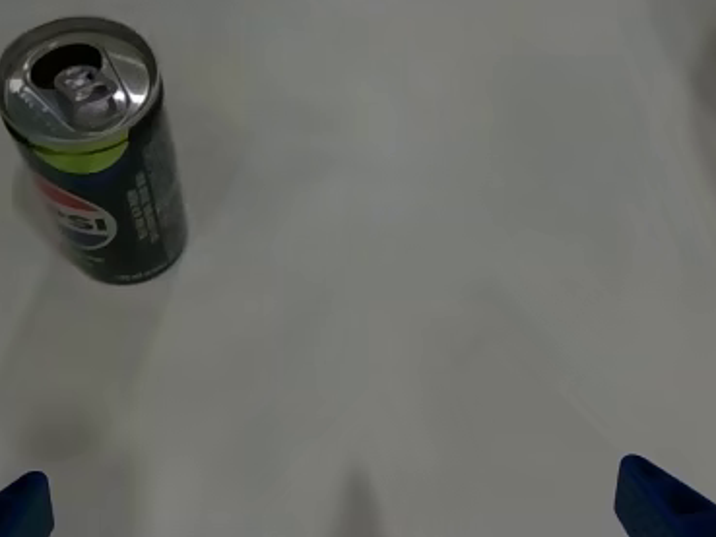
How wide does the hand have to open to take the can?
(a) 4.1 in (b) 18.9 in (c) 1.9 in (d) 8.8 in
c
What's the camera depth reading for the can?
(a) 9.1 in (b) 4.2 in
a
